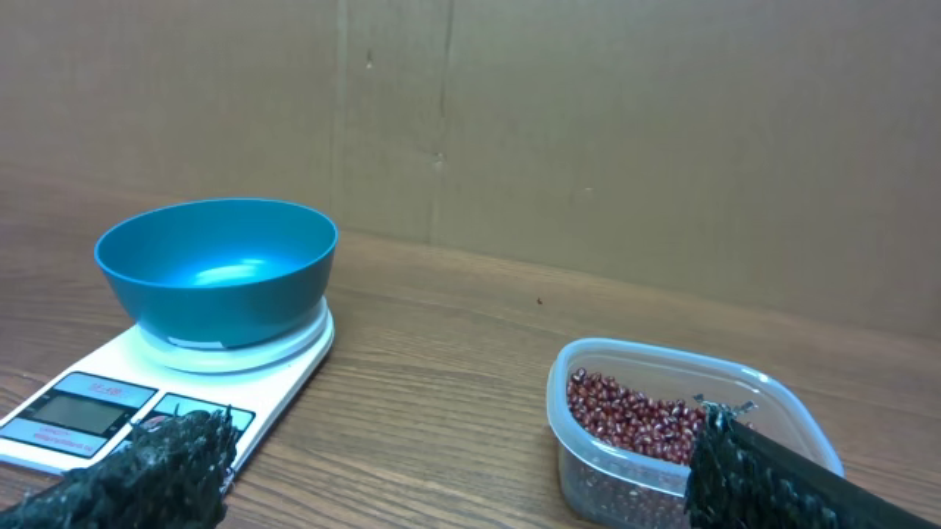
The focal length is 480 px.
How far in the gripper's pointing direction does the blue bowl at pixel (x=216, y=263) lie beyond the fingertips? 316 mm.
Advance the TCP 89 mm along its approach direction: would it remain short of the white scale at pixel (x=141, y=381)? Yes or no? Yes.
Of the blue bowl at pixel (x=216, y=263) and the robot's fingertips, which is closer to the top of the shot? The blue bowl at pixel (x=216, y=263).
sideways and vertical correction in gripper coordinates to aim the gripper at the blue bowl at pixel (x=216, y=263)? Left: 227 mm / down: 108 mm.
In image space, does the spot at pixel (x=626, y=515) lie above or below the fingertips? Below.
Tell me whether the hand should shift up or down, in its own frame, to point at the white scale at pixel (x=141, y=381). Down.
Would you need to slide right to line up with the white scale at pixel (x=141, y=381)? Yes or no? No.
